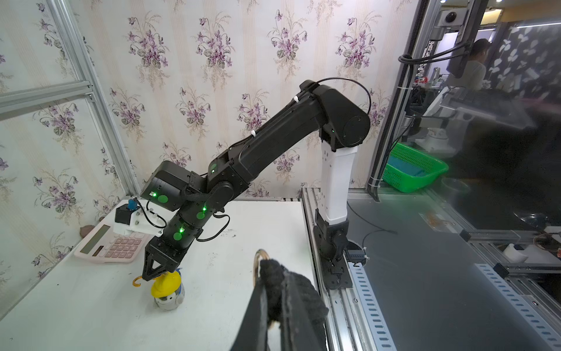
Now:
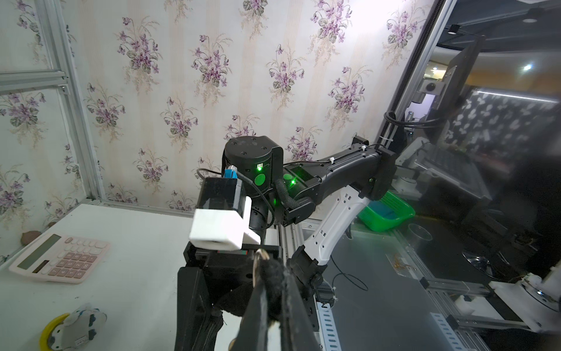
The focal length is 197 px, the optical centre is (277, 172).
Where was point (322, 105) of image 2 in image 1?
[331, 65]
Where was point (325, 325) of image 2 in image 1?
[359, 283]
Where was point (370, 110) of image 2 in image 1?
[384, 60]
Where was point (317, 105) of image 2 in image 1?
[325, 66]
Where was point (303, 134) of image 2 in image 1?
hidden
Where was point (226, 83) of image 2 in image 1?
[231, 63]
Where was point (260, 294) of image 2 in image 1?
on the gripper
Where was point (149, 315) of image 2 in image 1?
[192, 283]
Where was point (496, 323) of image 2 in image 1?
[555, 268]
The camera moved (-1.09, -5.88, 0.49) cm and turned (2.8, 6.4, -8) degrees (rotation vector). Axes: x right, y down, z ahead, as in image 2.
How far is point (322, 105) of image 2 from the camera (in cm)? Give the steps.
Same point in image 1: (331, 65)
Lens distortion: small, but non-square pixels can throw off triangulation
Depth by eye ≈ 68.6 cm
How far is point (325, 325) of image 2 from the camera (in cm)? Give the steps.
Same point in image 1: (359, 283)
Lens distortion: small, but non-square pixels can throw off triangulation
Depth by eye ≈ 51.7 cm
